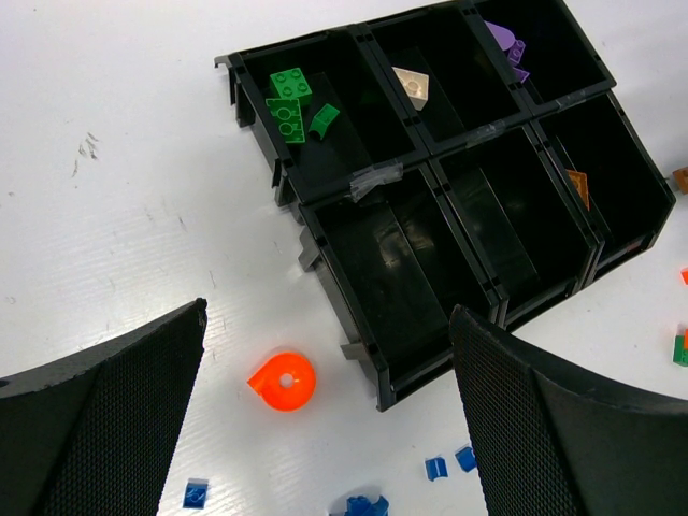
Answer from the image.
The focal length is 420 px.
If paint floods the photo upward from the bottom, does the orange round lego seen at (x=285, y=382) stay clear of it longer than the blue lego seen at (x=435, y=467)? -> yes
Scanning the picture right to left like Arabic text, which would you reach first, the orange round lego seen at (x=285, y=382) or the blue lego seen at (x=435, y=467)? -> the blue lego
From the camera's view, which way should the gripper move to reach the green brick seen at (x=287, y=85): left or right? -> left
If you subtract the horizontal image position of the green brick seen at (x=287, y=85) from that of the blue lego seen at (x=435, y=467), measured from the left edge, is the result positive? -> yes
